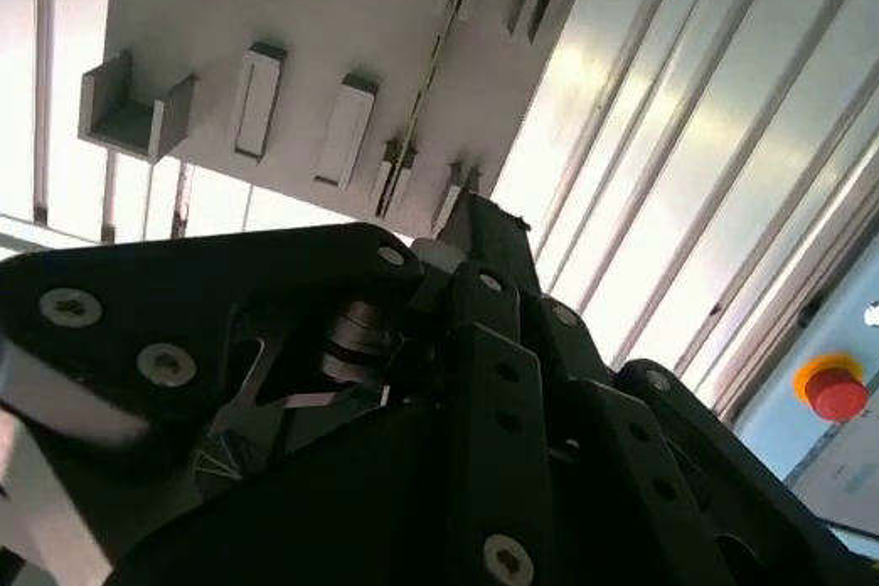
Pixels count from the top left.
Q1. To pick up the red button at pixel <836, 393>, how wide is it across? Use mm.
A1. 31 millimeters

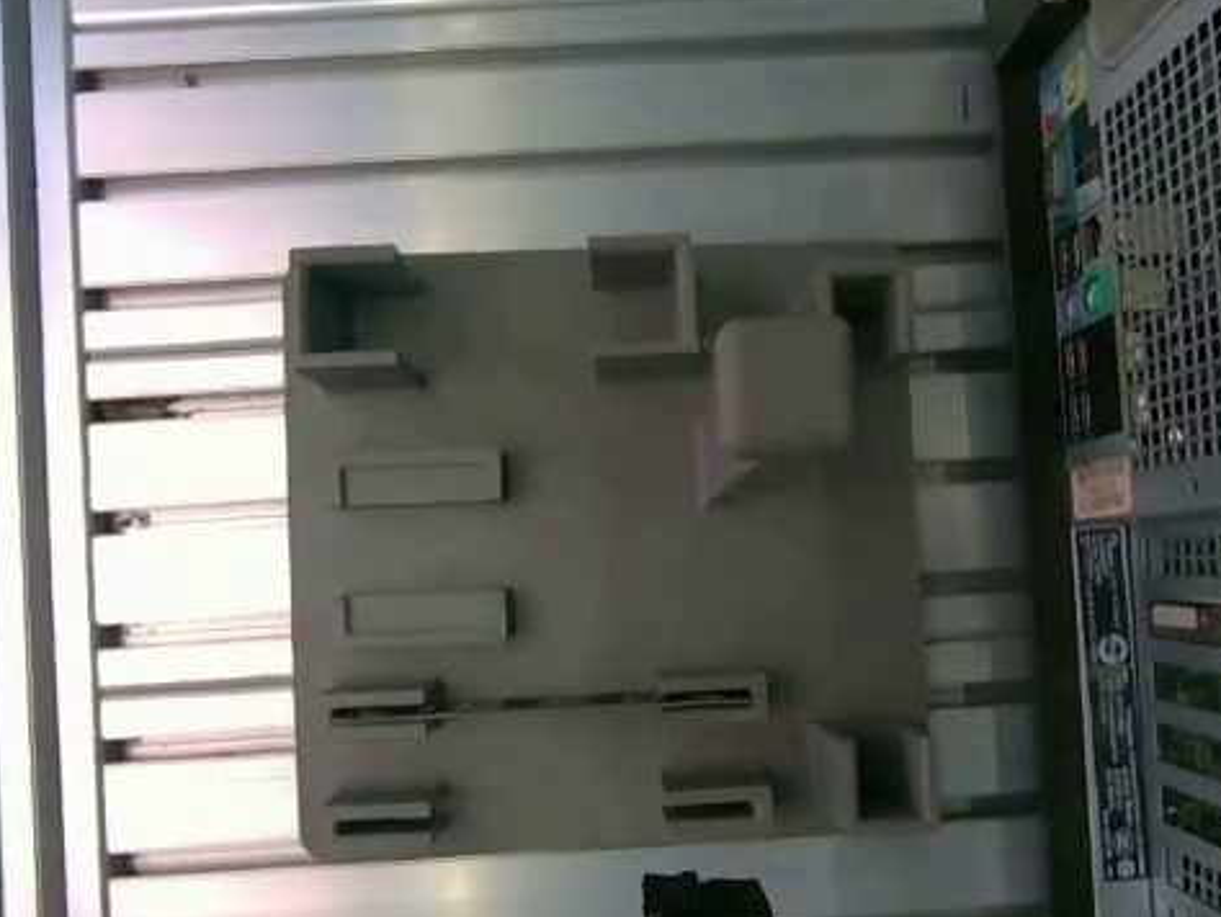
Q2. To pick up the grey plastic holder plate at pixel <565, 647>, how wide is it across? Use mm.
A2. 213 millimeters

